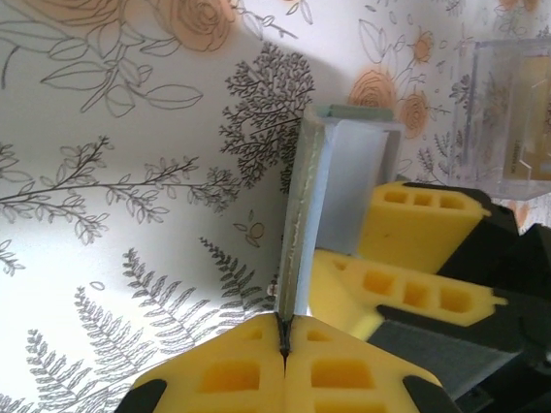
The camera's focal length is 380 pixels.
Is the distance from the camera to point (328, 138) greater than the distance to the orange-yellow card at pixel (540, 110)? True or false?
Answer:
False.
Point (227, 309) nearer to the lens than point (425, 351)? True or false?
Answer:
False.
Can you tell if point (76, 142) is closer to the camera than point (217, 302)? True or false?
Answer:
True.
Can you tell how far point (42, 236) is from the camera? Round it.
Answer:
12 centimetres.
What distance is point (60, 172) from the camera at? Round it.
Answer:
11 centimetres.
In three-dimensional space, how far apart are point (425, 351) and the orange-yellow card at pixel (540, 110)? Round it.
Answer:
23 centimetres.
